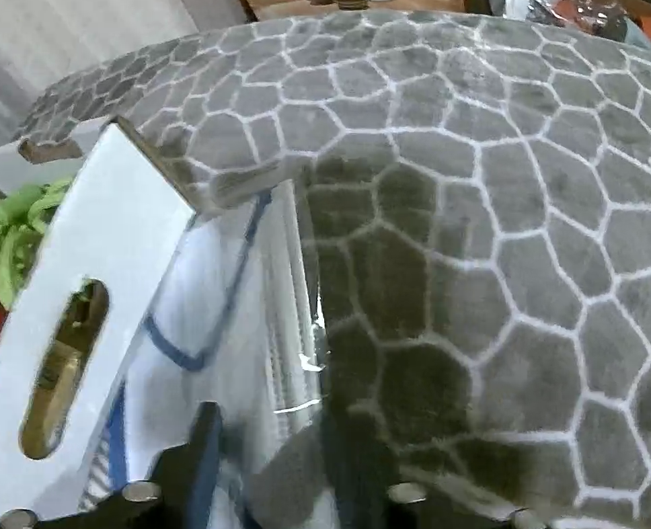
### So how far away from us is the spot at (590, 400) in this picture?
About 4.1 in

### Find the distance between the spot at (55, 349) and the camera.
About 5.1 in

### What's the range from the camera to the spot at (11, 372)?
About 3.8 in

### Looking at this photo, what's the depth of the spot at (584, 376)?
About 4.3 in

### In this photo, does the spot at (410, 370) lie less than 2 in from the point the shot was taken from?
No

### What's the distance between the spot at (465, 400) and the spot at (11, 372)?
About 5.5 in

